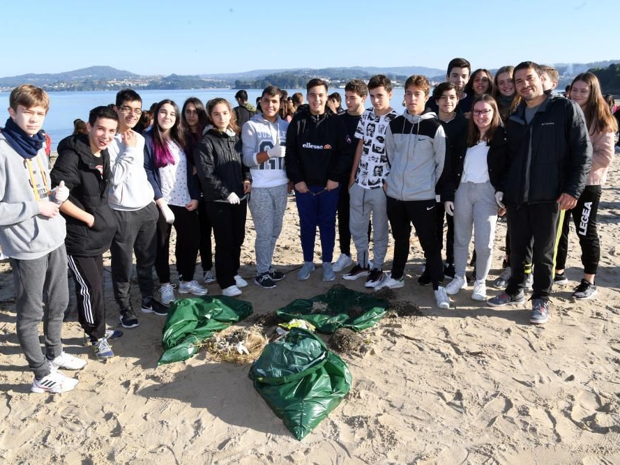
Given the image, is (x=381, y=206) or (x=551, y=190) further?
(x=381, y=206)

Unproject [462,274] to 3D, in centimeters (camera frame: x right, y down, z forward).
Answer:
(142, 39, 430)

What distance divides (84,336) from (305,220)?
2196 millimetres

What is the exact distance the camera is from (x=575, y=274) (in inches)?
187

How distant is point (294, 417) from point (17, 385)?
201 cm

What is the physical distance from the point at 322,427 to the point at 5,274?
4.37 m

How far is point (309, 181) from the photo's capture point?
4320mm

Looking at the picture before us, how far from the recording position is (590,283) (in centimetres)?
420

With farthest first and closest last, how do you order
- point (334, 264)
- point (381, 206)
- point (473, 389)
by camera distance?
point (334, 264), point (381, 206), point (473, 389)

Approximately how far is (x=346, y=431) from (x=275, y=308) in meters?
1.69

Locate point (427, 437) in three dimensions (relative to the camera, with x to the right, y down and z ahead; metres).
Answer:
(0.66, 1.15, 2.57)

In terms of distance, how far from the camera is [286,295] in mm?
4425

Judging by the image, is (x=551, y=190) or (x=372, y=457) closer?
(x=372, y=457)

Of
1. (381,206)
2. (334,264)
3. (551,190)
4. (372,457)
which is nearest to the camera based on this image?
(372,457)

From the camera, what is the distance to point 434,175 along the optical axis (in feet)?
12.8

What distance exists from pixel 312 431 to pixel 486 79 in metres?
3.61

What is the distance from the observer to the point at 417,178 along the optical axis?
3858mm

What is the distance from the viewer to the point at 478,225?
393 centimetres

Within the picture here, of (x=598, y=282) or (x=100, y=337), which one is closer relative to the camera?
(x=100, y=337)

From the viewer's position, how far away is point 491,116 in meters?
3.69

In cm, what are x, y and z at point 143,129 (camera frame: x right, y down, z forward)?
(-149, -92, 409)

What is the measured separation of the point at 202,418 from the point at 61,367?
4.18 ft

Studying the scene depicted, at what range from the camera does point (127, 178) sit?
3.44m
